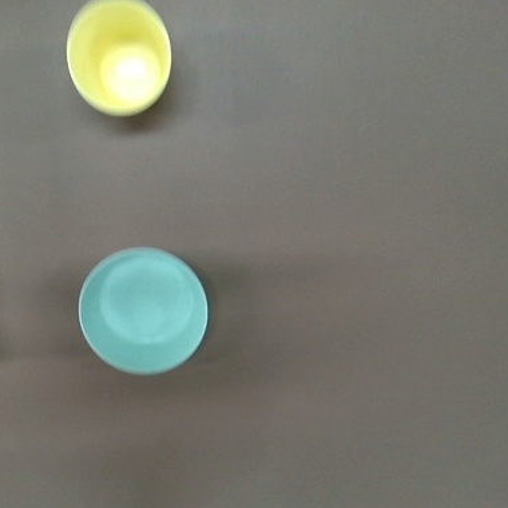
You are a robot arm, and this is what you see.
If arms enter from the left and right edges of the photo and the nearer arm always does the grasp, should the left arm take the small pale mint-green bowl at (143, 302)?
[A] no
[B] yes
B
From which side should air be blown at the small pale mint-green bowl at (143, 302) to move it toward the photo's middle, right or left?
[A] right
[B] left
B
